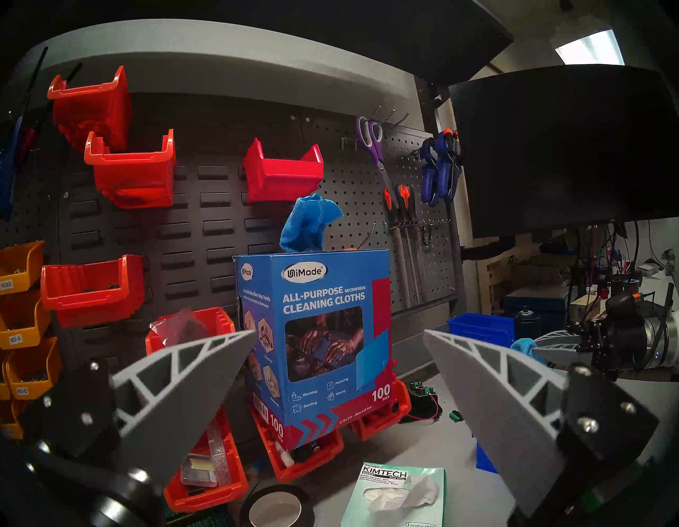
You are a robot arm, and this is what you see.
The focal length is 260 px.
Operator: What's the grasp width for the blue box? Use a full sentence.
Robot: To fit around the blue box, the fingers should spread 2.9 inches.
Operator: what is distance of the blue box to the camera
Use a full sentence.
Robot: The blue box has a depth from the camera of 12.0 inches.
